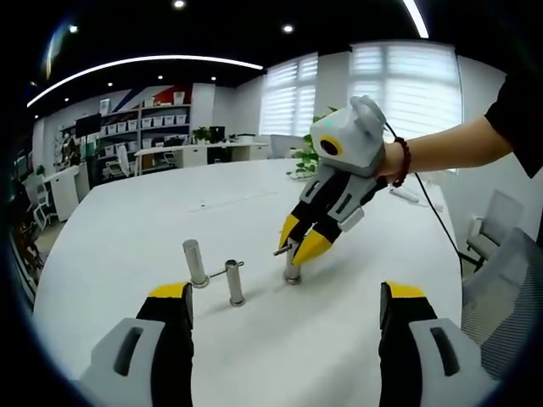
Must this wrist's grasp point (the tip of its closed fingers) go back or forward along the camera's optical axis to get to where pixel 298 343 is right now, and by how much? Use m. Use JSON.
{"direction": "forward", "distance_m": 0.030}

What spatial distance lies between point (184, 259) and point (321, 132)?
26.8 centimetres

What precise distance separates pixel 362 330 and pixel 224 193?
50.6cm

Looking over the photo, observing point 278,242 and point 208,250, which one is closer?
point 208,250

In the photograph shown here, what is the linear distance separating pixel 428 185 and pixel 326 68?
2719 mm

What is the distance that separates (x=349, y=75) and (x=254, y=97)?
9.876ft

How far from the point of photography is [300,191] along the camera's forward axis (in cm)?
62.3

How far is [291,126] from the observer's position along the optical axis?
3.54 m

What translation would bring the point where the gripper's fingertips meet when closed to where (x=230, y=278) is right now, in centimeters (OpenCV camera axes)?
(-5.7, 1.6, 5.5)

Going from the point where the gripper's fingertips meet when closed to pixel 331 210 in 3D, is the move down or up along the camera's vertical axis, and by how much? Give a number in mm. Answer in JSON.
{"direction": "up", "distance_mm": 53}

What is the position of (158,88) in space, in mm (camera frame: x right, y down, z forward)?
(-3559, -3381, 3391)

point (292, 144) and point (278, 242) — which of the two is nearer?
point (278, 242)

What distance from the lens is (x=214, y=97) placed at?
4580 millimetres

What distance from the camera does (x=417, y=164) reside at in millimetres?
191

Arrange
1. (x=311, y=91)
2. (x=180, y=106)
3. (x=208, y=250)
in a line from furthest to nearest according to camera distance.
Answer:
(x=180, y=106), (x=311, y=91), (x=208, y=250)

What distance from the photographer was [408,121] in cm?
176.7

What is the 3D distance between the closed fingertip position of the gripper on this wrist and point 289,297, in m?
0.11

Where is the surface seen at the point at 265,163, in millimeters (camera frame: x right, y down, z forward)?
(-103, -277, 1133)

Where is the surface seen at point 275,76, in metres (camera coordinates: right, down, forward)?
(-0.168, -3.228, 3.637)

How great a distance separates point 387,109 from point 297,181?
7.354 feet

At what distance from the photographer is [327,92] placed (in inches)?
103.35

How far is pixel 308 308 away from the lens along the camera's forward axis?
19.3 cm

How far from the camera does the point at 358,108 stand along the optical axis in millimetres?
148

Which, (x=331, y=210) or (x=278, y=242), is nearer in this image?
(x=331, y=210)

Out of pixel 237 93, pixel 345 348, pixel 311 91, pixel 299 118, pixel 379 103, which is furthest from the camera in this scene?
pixel 237 93

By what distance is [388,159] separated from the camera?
0.19 meters

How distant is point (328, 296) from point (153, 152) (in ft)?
10.82
